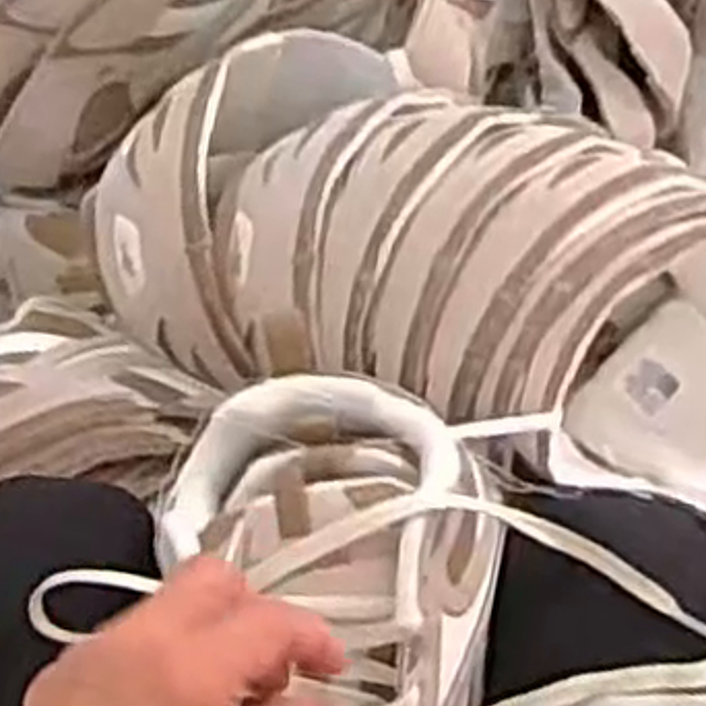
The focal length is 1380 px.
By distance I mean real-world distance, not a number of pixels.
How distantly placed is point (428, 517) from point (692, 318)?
0.704 ft

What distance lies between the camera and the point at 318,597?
46.9 centimetres

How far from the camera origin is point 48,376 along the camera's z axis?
0.618 meters

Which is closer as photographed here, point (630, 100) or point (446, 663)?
point (446, 663)

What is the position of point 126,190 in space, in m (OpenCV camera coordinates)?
(-0.108, -0.077, 0.657)

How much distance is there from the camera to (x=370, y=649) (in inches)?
18.50

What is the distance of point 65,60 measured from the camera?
2.545ft

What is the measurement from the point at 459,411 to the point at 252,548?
14.0cm

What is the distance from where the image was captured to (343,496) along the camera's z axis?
478 mm

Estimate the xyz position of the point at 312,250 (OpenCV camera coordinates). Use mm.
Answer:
(-18, -45, 616)

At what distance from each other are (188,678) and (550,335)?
24.2cm

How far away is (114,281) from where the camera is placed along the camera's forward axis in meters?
0.665

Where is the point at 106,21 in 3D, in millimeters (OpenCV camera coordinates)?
(-138, -184, 774)

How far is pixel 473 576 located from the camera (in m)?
0.501

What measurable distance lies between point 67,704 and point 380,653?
12.9cm

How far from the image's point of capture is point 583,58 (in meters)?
0.795

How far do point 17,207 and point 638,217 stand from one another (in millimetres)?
417

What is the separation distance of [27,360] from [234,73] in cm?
17.3

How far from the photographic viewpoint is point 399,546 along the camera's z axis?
18.36 inches
